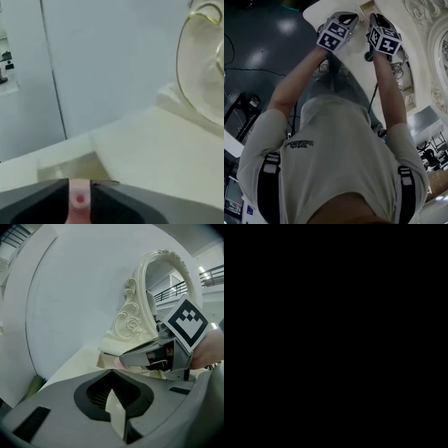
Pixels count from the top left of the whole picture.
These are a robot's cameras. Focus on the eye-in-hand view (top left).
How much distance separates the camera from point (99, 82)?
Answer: about 416mm
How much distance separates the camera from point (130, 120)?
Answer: about 211mm
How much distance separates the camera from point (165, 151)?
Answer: about 151mm
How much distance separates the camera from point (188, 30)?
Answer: about 146mm
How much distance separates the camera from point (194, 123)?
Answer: about 182mm
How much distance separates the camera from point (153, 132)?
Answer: about 184mm
